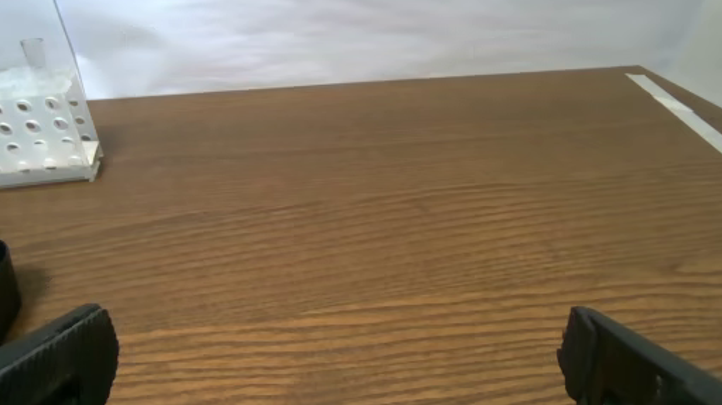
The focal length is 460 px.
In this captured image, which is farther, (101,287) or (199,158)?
(199,158)

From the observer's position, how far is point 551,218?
0.394m

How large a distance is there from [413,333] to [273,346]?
3.42 inches

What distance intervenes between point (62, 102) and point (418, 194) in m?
0.319

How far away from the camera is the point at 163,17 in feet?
1.722

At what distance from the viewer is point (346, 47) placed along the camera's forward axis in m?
0.593

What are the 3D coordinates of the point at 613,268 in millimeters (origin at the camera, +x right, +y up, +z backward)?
(185, -49, -346)

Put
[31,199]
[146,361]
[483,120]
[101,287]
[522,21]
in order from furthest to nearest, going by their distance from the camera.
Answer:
[522,21] → [483,120] → [31,199] → [101,287] → [146,361]

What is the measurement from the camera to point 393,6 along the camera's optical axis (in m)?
0.574

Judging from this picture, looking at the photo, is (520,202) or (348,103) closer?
(520,202)

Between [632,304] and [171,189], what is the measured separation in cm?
37.4

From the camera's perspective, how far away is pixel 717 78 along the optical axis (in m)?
0.659

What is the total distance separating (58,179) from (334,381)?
329 mm

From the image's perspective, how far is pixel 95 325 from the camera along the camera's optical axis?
0.089m

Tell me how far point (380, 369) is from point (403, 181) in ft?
0.652

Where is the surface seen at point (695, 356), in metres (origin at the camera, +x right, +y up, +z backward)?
(0.201, -0.093, -0.287)

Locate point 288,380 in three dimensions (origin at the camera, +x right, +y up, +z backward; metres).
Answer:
(-0.041, -0.101, -0.262)

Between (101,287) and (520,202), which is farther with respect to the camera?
(520,202)

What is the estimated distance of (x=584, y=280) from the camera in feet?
1.102

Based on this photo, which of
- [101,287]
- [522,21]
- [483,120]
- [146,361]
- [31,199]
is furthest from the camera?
[522,21]

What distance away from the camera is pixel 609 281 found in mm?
336

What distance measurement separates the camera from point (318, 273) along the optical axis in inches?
13.07

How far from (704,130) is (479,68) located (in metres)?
0.272
